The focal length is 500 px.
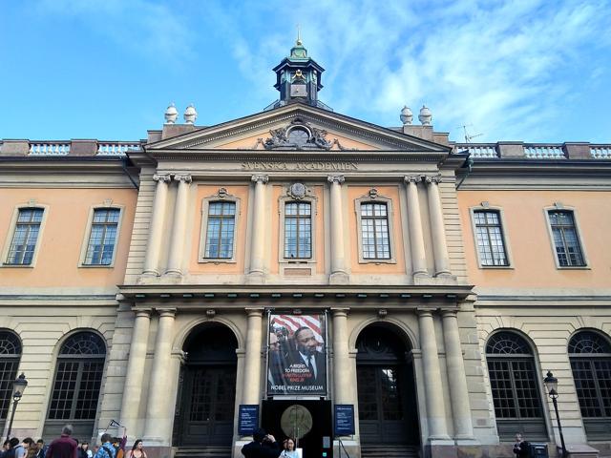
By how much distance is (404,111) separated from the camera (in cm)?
2255

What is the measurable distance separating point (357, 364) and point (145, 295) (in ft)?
27.1

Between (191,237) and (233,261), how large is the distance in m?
2.08

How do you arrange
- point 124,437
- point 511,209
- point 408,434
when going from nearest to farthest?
point 124,437 → point 408,434 → point 511,209

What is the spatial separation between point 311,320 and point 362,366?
2.85 metres

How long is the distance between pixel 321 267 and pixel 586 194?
40.9 ft

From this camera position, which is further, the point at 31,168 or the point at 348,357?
the point at 31,168

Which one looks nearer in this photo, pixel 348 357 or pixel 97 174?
pixel 348 357

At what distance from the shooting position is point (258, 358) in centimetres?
1742

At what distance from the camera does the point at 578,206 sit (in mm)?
21609

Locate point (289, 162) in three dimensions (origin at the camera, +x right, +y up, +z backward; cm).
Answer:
(-66, 279, -2086)

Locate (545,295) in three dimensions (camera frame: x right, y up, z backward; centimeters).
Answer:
(955, -264, -1970)

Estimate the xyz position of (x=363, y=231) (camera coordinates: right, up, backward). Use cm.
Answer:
(234, -10, -2011)

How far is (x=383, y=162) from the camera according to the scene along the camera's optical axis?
2095 cm

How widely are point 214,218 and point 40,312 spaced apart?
24.9 ft

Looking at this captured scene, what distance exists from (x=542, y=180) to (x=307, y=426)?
47.8ft

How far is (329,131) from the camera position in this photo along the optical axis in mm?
21594

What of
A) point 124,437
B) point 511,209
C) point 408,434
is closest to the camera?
point 124,437

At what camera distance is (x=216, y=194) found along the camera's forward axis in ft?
67.9

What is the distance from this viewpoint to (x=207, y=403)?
18375 mm

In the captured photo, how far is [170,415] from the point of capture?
1706 centimetres

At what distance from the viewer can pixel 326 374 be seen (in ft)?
56.3

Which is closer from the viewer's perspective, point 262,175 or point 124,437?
point 124,437
